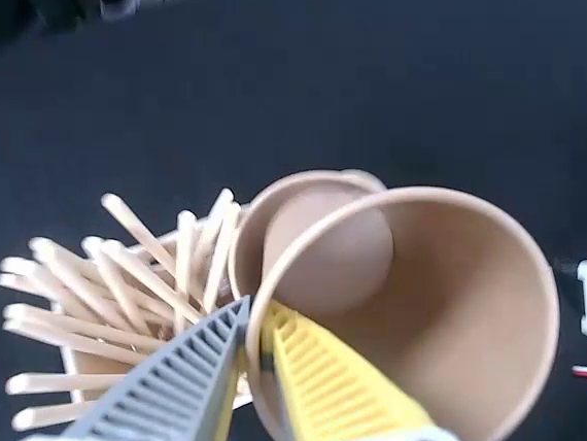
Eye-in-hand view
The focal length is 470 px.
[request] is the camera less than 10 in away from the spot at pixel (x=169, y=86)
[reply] Nope
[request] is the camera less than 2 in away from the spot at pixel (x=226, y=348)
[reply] Nope
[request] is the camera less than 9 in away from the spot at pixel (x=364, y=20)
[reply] Nope
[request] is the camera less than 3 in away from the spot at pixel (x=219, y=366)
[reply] Nope
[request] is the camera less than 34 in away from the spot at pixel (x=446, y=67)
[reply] Yep
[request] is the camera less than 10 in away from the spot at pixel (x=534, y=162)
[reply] Nope
